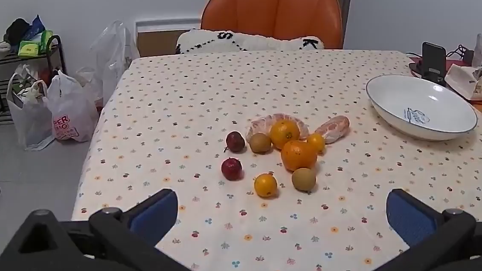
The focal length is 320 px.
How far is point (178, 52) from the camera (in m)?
0.98
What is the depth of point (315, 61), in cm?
72.8
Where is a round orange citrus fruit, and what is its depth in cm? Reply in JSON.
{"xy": [285, 130], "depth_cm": 40.8}
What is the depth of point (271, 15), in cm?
106.9
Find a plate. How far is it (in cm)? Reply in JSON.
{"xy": [418, 107], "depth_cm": 55.9}
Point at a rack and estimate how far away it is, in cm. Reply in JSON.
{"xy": [55, 50], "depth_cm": 149.9}
